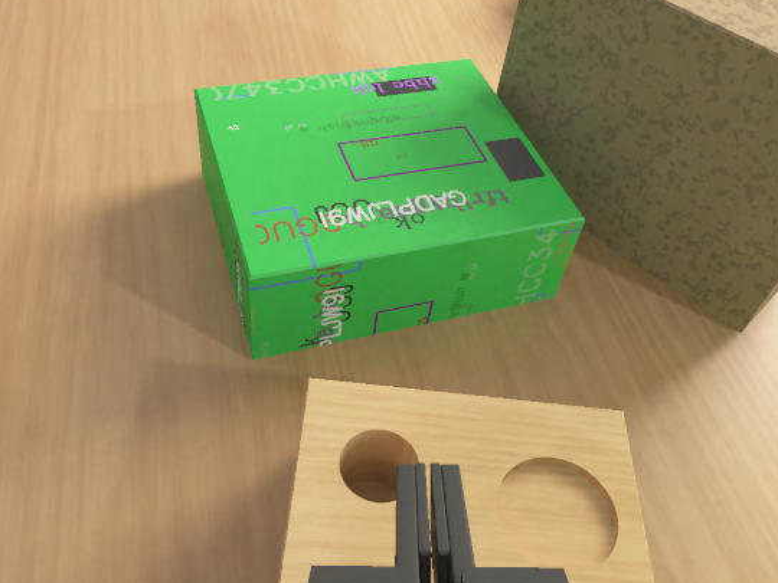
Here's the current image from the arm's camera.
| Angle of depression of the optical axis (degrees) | 49 deg |
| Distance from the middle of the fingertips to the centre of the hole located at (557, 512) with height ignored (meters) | 0.042 m |
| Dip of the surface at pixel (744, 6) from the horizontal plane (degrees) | 0 deg |
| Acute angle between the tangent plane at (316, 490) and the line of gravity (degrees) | 90 deg |
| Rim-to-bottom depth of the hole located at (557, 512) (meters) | 0.003 m |
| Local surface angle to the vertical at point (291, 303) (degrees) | 0 deg |
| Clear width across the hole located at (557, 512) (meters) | 0.029 m |
